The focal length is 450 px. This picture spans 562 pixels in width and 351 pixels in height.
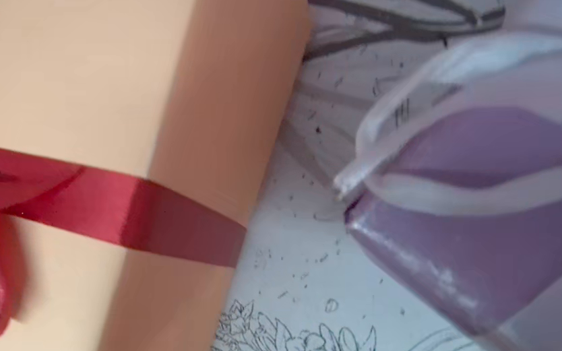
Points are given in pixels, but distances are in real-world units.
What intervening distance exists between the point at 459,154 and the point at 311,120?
10.3cm

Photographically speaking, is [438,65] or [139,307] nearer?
[139,307]

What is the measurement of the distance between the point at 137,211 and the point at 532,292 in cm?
11.7

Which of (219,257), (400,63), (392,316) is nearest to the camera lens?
(219,257)

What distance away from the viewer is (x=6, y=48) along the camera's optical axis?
0.468ft

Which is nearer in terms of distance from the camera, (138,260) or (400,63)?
(138,260)

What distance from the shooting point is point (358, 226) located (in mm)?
170

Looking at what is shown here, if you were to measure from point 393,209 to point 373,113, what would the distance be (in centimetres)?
3.2

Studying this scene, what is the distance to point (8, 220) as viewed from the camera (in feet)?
0.429

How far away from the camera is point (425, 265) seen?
0.535ft

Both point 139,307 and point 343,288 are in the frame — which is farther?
point 343,288

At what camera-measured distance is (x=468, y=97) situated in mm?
171

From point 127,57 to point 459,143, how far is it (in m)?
0.108

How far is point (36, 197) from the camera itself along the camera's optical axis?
13.0cm

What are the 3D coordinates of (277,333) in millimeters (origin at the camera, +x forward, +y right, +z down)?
(240, -2, 77)

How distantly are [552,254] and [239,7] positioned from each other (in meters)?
0.118

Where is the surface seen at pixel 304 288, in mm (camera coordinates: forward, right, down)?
(243, 10, 54)

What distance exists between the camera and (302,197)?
0.833ft

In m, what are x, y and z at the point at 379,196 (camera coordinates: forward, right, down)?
(0.169, 0.030, 0.008)

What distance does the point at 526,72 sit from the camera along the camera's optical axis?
0.165 m

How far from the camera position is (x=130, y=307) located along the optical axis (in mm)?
135

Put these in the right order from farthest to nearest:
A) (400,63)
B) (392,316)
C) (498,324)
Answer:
(400,63) → (392,316) → (498,324)

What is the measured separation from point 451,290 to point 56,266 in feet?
0.405
